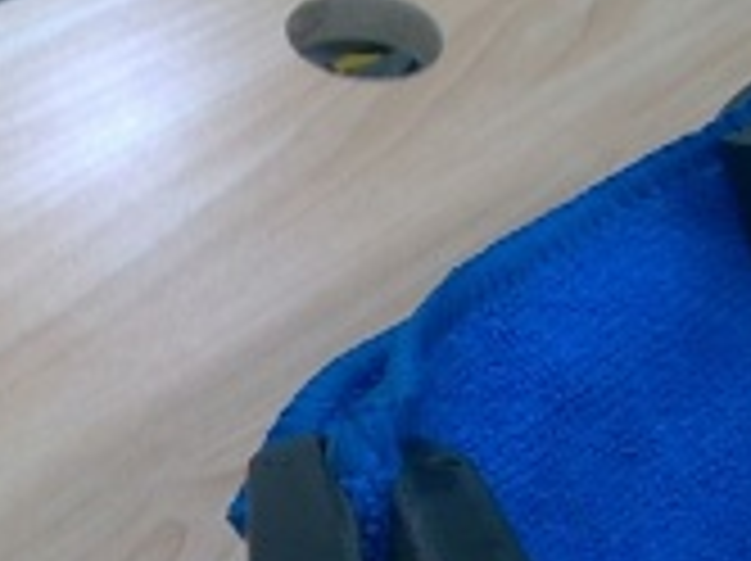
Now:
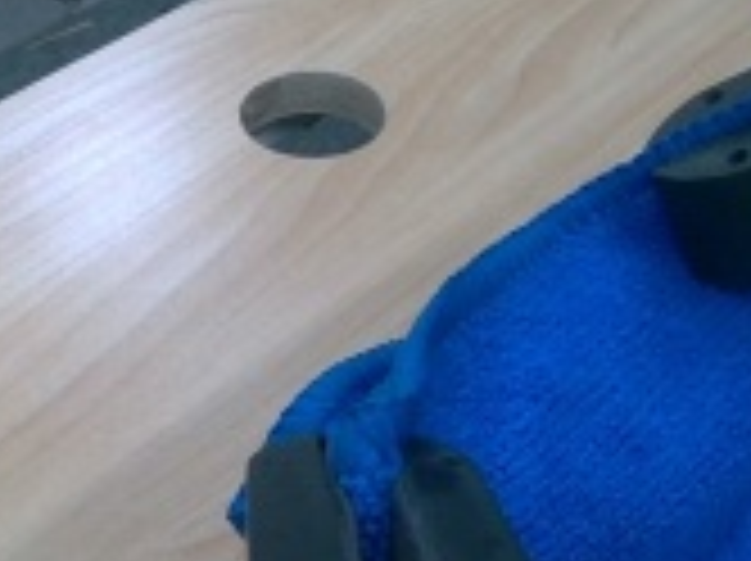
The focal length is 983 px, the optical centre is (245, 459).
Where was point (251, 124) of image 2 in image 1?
[297, 40]
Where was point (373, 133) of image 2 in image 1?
[428, 60]
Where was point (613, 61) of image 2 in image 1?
[686, 10]
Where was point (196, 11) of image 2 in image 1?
out of view
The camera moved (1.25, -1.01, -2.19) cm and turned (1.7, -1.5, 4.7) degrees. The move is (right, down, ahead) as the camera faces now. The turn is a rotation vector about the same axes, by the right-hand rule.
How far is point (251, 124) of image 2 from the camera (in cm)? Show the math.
Match in image 1: (297, 40)
Lens distortion: small
Corrected for the turn = (297, 40) rotated by (-1.7, 1.5, -4.7) degrees = (289, 70)
Disparity in y = 70 - 124 = -54 px
Pixels from centre = 70 - 459 = -389 px
Depth = (focal length * move down - pixels from centre * move ahead) / disparity = (983 * (-1.01) - (-389) * (-2.19)) / (-54) = (-992.83 - 851.91) / (-54) = -1844.74 / (-54) = 34.2 cm
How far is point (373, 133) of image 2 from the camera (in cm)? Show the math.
Match in image 1: (428, 60)
Lens distortion: small
Corrected for the turn = (428, 60) rotated by (-1.7, 1.5, -4.7) degrees = (420, 77)
Disparity in y = 77 - 133 = -56 px
Pixels from centre = 77 - 459 = -382 px
Depth = (focal length * move down - pixels from centre * move ahead) / disparity = (983 * (-1.01) - (-382) * (-2.19)) / (-56) = (-992.83 - 836.58) / (-56) = -1829.41 / (-56) = 32.7 cm
